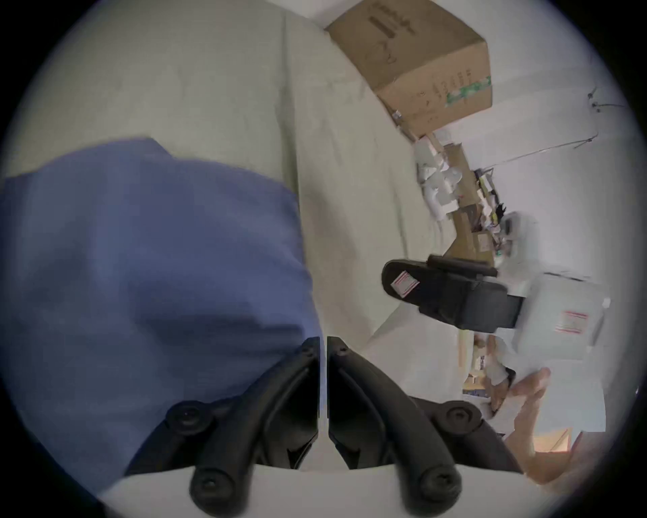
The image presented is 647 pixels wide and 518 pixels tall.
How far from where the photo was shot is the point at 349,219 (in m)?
0.214

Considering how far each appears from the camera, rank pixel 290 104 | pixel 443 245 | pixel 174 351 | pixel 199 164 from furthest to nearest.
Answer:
pixel 443 245
pixel 290 104
pixel 199 164
pixel 174 351

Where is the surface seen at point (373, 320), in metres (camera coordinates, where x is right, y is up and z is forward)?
(0.060, -0.073, 0.218)

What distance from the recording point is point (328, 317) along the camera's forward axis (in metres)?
0.171

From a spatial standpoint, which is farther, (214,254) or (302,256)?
(302,256)

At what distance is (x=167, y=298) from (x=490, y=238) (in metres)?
1.619

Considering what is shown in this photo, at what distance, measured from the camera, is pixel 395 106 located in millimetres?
567

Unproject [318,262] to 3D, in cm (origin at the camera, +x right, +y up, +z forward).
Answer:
(-0.5, -0.3, 17.2)

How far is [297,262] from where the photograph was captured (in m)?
0.153

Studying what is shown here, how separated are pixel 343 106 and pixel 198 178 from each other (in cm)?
30.5

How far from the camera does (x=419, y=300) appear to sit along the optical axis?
0.435 ft

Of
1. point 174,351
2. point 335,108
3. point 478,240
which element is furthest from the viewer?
point 478,240

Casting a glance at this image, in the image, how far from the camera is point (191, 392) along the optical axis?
7.9 centimetres

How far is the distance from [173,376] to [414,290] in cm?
17.4

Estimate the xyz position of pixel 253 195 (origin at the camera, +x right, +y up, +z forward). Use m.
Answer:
(-0.054, 0.049, 0.134)

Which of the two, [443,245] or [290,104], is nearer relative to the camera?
[290,104]

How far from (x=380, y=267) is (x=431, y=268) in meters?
0.115

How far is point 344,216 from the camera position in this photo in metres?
0.208

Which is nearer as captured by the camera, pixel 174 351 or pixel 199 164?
pixel 174 351

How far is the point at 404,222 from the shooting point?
0.330 m

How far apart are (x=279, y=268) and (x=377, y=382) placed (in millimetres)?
104

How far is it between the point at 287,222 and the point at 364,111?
0.373 metres

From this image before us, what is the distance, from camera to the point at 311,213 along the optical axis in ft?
0.575
